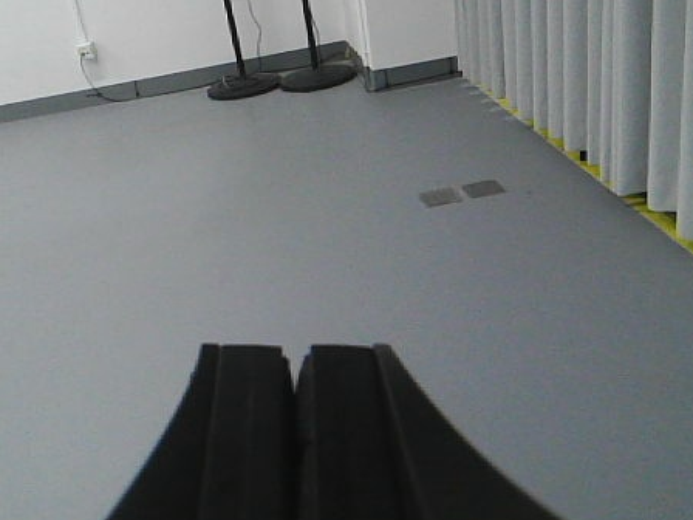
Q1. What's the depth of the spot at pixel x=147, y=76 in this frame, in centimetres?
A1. 396.0 cm

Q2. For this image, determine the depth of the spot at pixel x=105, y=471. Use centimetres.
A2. 151.8 cm

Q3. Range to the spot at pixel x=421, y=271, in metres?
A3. 2.003 m

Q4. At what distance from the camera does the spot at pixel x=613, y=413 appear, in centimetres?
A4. 146.4 cm

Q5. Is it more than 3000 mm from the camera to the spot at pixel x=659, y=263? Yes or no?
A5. no

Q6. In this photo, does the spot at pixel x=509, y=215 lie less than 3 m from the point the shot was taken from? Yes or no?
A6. yes

